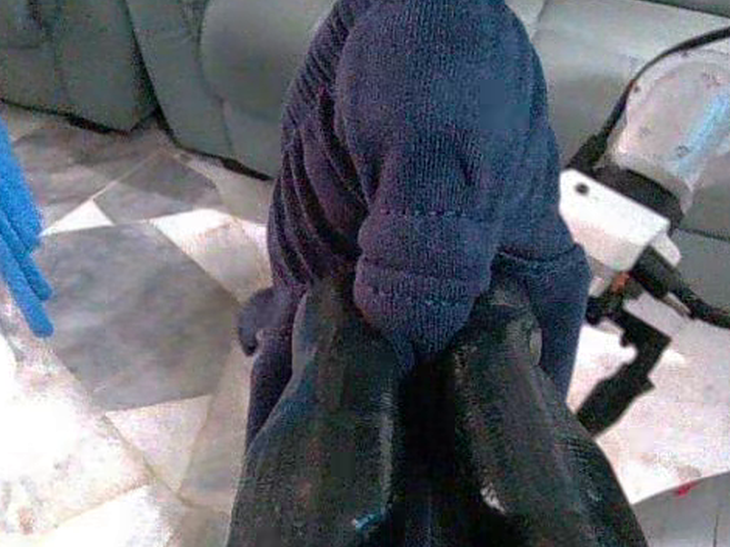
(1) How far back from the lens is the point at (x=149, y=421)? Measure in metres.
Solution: About 1.022 m.
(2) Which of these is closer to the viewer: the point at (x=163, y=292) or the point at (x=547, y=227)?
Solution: I'd say the point at (x=547, y=227).
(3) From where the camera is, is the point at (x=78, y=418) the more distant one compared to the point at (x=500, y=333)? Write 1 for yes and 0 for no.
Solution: 1
